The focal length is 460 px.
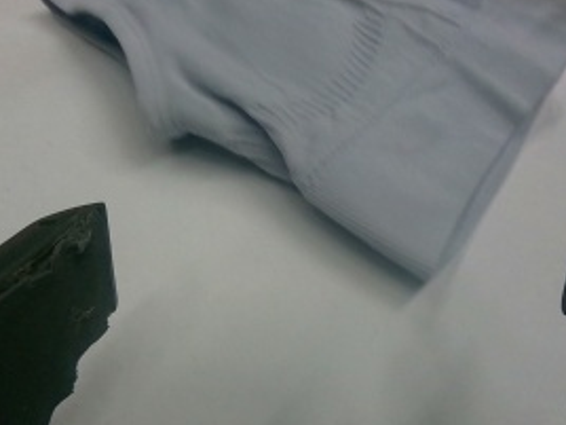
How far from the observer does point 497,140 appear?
0.231m

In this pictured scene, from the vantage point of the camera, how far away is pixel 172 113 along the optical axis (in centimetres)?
20.0

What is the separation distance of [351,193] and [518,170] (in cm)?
9.8

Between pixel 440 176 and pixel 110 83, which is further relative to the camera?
pixel 110 83

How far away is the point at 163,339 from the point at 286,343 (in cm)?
4.2

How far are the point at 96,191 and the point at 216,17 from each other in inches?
4.34

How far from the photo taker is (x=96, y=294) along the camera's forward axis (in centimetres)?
8.2

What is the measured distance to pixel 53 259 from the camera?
0.233ft

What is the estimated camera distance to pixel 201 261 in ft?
0.592

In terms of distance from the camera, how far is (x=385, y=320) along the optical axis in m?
0.163

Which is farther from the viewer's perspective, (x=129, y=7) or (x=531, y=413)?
(x=129, y=7)

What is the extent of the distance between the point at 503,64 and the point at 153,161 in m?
0.191

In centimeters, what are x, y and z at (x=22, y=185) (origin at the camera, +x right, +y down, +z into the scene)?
(-11.7, -1.2, 20.8)

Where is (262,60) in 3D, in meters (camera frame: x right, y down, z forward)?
(-0.010, -0.075, 0.226)

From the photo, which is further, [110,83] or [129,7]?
[110,83]

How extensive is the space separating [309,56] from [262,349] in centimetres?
14.6

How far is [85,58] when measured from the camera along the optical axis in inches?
11.44

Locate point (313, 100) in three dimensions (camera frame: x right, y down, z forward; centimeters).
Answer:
(1.4, -5.1, 20.9)

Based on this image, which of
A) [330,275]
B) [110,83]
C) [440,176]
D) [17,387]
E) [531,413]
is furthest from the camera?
[110,83]

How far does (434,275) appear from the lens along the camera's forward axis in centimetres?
17.6

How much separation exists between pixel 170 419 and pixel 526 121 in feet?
0.745

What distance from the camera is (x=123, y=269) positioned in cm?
17.7

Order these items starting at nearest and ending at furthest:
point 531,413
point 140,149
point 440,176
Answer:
point 531,413 < point 440,176 < point 140,149
